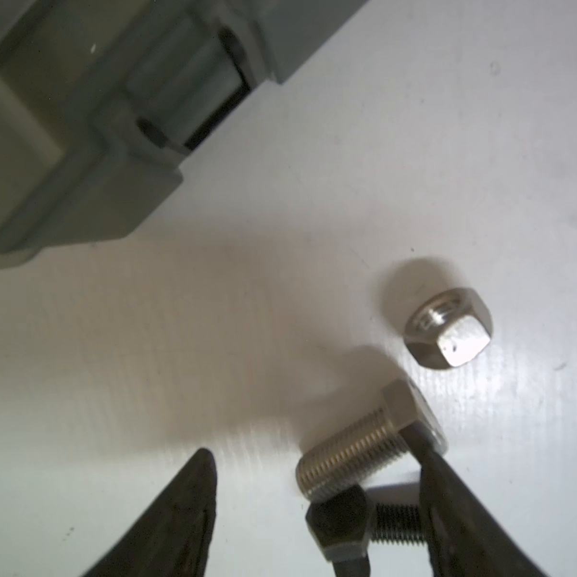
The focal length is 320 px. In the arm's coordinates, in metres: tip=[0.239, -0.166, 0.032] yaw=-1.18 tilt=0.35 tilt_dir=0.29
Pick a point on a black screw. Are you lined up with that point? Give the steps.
Black screw: at (348, 525)
Spot straight below the gripper: (315, 426)
Offset right in the image ≈ 0.010 m
Offset up in the image ≈ -0.025 m
Image right, in the arm's axes = (cos(yaw), sin(yaw)) = (cos(-1.18), sin(-1.18)) = (0.381, -0.925)
Image up, in the arm's axes = (-sin(yaw), cos(yaw)) = (0.925, 0.381)
Move = offset right × image right + offset up × image up = 0.010 × (0.381, -0.925) + (-0.025) × (0.925, 0.381) = (-0.019, -0.019) m
Target = tip + move = (0.239, -0.166) + (-0.019, -0.019) = (0.220, -0.185) m
Distance to move = √((-0.019)² + (-0.019)²) = 0.027 m
Lined up (within 0.02 m)? 0.027 ≥ 0.02, so no
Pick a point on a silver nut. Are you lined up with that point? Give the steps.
Silver nut: at (449, 325)
Spot straight below the gripper: (315, 426)
Offset right in the image ≈ 0.036 m
Offset up in the image ≈ 0.040 m
Image right, in the arm's axes = (cos(yaw), sin(yaw)) = (cos(-1.18), sin(-1.18)) = (0.381, -0.925)
Image up, in the arm's axes = (-sin(yaw), cos(yaw)) = (0.925, 0.381)
Move = offset right × image right + offset up × image up = 0.036 × (0.381, -0.925) + 0.040 × (0.925, 0.381) = (0.051, -0.018) m
Target = tip + move = (0.239, -0.166) + (0.051, -0.018) = (0.290, -0.184) m
Distance to move = √(0.051² + (-0.018)²) = 0.054 m
Lined up (within 0.02 m)? 0.054 ≥ 0.02, so no
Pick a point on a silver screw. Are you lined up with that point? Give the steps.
Silver screw: at (348, 450)
Spot straight below the gripper: (315, 426)
Offset right in the image ≈ 0.011 m
Offset up in the image ≈ -0.005 m
Image right, in the arm's axes = (cos(yaw), sin(yaw)) = (cos(-1.18), sin(-1.18)) = (0.381, -0.925)
Image up, in the arm's axes = (-sin(yaw), cos(yaw)) = (0.925, 0.381)
Move = offset right × image right + offset up × image up = 0.011 × (0.381, -0.925) + (-0.005) × (0.925, 0.381) = (0.000, -0.012) m
Target = tip + move = (0.239, -0.166) + (0.000, -0.012) = (0.239, -0.178) m
Distance to move = √(0.000² + (-0.012)²) = 0.012 m
Lined up (within 0.02 m)? 0.012 < 0.02, so yes
